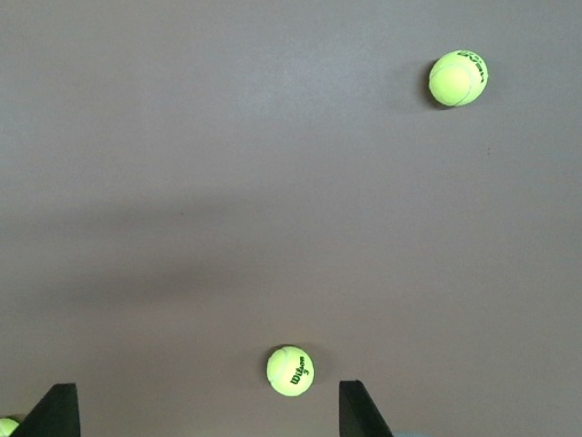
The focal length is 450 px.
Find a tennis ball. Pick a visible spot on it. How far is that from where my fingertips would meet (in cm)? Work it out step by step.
Where the fingertips would meet: pixel (209, 388), depth ≈ 16.4 cm
Tennis ball: pixel (458, 76), depth ≈ 53.7 cm
Ahead = object depth − fingertip depth = 53.7 − 16.4 = 37.3 cm
Right of the fingertips ≈ 28.0 cm
Down from the fingertips ≈ -24.3 cm
Total distance = √(ahead² + right² + down²) = √(37.3² + 28.0² + (-24.3)²) = 52.6 cm
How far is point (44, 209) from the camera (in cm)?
63.9
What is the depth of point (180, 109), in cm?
60.5
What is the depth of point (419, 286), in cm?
65.0
